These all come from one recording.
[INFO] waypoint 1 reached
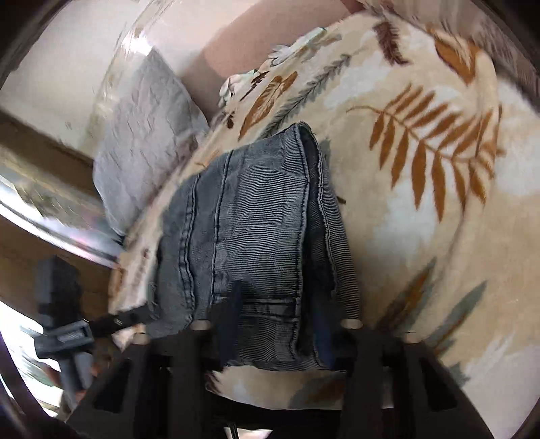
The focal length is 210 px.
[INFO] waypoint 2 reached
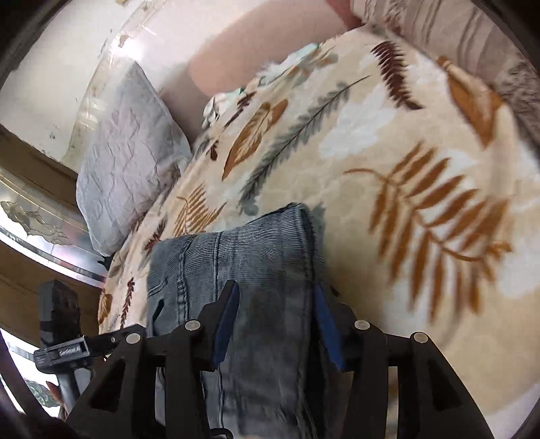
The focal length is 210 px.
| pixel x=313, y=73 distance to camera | 308 mm |
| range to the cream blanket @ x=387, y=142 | 168 mm |
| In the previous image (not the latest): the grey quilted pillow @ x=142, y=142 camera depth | 475 mm |
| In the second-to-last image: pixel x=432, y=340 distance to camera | 84 mm |
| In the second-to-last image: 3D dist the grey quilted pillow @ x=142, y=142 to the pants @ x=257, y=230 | 566 mm |
